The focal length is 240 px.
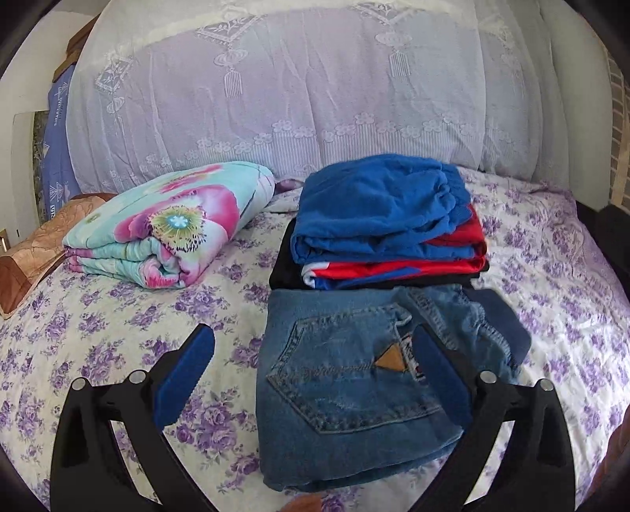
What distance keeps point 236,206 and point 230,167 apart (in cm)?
18.1

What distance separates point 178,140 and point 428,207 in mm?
707

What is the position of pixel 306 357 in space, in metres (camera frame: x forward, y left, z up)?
(0.174, 0.004, -0.074)

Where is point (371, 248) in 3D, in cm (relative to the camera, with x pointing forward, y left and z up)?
(24.0, -6.0, 1.0)

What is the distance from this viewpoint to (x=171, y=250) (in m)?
0.290

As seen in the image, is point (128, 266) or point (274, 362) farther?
point (128, 266)

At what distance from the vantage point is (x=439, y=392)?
0.075 meters

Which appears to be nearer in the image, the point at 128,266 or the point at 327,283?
the point at 327,283

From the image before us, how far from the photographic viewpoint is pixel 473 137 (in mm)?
479

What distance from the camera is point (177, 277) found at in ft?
1.037

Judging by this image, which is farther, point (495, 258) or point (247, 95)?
point (247, 95)

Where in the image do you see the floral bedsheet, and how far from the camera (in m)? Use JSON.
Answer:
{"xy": [118, 315], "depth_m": 0.252}

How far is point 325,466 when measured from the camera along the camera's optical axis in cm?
10.0

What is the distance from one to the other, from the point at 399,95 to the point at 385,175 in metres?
0.394

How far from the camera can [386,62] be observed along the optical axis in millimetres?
451

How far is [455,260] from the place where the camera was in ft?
0.813

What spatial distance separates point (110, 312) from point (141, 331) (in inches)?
3.67

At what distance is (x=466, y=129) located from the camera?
47.3 cm
